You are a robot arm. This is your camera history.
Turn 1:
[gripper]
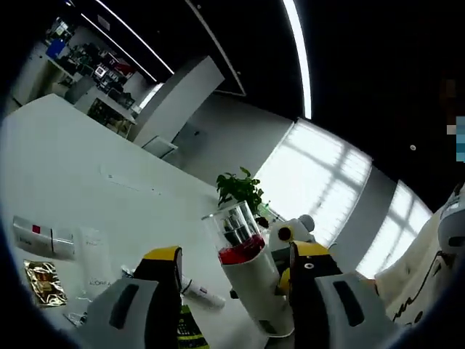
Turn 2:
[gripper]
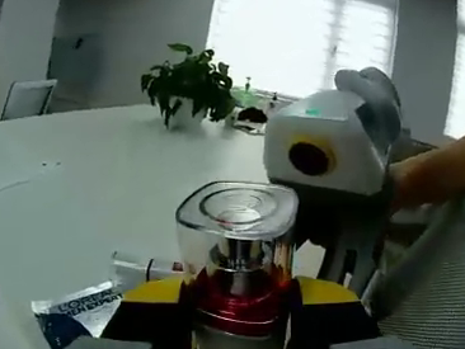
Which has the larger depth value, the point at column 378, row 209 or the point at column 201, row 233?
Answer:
The point at column 378, row 209
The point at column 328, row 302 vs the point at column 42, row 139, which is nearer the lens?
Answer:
The point at column 328, row 302
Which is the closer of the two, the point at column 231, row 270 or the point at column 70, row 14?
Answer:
The point at column 231, row 270
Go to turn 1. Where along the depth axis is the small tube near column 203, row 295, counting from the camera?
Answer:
22.3 cm
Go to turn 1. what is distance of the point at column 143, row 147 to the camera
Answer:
102.6 cm
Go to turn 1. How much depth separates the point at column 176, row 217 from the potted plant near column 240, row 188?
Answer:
52.7 cm
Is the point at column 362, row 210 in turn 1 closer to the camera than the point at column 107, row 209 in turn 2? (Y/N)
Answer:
N
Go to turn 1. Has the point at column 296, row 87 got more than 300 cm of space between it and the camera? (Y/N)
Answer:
N
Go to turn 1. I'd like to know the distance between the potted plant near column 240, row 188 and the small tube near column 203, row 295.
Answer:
81.2 cm
